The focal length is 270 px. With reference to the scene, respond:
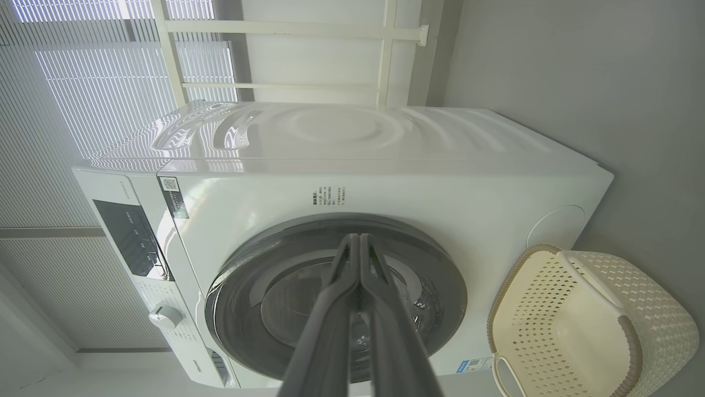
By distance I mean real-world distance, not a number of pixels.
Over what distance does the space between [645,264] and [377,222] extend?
0.42 metres

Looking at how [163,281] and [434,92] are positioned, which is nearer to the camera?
[163,281]

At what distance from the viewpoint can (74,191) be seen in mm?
1353

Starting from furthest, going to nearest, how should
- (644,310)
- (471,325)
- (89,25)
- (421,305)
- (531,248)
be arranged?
1. (89,25)
2. (471,325)
3. (421,305)
4. (531,248)
5. (644,310)

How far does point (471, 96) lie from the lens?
884 mm

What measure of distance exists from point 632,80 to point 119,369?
103.48 inches

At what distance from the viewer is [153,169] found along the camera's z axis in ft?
1.16

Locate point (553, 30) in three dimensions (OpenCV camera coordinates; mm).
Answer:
(436, -406, 553)

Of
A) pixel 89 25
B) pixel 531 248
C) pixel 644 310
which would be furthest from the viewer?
pixel 89 25

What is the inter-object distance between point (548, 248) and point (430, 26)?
992mm

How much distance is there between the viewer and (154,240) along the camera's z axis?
40.7 centimetres

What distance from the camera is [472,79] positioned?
87.0 cm

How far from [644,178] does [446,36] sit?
2.763 feet

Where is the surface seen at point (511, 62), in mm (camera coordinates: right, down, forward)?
(422, -409, 688)

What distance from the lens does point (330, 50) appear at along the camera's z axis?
115.8 cm

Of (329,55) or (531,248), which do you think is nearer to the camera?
(531,248)

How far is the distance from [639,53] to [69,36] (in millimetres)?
1772

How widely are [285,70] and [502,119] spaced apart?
937 millimetres

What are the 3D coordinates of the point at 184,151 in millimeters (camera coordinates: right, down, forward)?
(-250, -104, 408)

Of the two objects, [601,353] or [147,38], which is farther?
[147,38]

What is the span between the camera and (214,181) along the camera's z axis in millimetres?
358

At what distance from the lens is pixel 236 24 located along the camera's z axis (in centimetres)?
103.0

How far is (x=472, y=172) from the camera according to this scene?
394 mm
